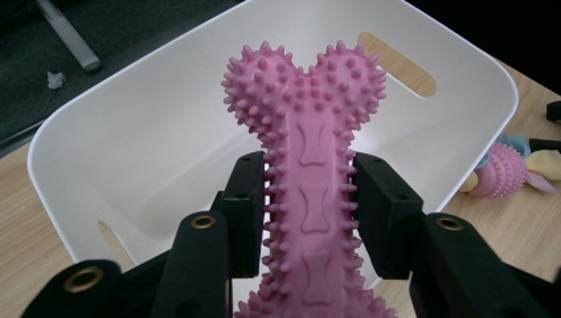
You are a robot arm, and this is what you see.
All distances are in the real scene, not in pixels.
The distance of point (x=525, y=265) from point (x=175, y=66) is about 36.1 centimeters.
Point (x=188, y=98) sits 22.7 centimeters from the camera.
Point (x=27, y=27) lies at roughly 125.4 centimeters from the camera.
